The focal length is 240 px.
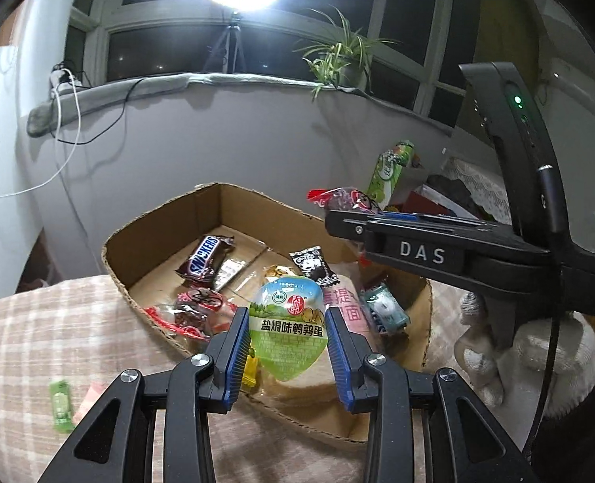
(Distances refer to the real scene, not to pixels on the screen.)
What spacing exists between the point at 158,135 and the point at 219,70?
0.227 metres

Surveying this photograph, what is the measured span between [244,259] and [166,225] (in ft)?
0.305

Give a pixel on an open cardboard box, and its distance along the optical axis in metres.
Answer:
(166, 222), 0.227 metres

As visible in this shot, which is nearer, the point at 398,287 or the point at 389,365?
the point at 389,365

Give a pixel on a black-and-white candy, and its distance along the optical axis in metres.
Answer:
(315,265), 0.198 metres

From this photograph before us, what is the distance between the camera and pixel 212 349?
84mm

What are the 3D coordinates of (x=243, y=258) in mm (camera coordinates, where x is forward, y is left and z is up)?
(263, 60, -18)

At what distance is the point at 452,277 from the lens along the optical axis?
3.15 inches

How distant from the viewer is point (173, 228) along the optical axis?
238mm

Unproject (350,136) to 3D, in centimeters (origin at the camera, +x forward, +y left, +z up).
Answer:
(71.8, -17.1, 33.8)

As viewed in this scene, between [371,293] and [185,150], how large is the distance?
53.2 cm

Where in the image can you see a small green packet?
[61, 402]

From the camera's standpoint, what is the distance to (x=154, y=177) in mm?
517

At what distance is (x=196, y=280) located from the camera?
0.691ft

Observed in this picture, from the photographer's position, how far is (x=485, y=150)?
42.03 inches

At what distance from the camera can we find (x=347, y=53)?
50.1cm

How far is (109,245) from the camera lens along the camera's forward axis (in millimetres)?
166

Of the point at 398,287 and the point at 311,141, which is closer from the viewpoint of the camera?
the point at 398,287

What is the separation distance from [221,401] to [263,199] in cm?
22.3

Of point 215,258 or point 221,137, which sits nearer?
point 215,258
